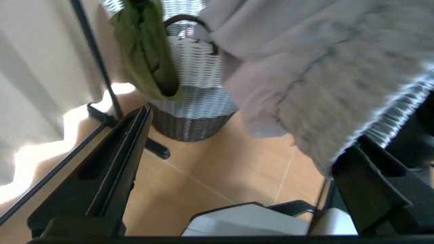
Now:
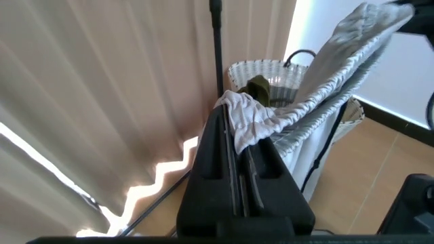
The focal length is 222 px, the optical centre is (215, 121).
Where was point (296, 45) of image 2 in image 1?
out of view
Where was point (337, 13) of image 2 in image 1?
out of view
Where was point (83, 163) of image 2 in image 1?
out of view
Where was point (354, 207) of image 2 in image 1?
[281, 163]
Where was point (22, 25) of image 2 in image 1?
out of view
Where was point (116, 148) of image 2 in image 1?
out of view
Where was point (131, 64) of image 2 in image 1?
out of view
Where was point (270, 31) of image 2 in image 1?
out of view
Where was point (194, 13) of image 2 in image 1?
out of view
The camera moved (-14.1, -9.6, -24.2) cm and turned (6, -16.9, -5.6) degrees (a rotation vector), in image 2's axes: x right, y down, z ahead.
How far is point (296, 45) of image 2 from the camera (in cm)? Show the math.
In image 1: out of view, so can't triangulate
Depth by eye ≈ 143.1 cm
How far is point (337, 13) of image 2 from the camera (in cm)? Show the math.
In image 1: out of view, so can't triangulate
Depth by eye ≈ 118.3 cm
